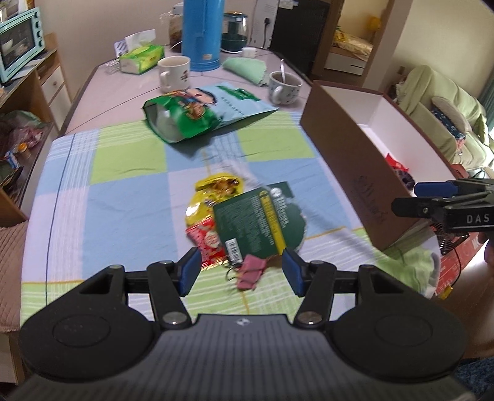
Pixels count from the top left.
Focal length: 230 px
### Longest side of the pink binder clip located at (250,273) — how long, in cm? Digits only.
4.8

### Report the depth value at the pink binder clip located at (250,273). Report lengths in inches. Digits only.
10.8

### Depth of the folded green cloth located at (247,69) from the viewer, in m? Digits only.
0.619

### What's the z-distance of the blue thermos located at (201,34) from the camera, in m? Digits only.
0.534

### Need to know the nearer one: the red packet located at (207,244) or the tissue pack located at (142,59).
red packet

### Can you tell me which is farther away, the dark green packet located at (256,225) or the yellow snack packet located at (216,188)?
yellow snack packet

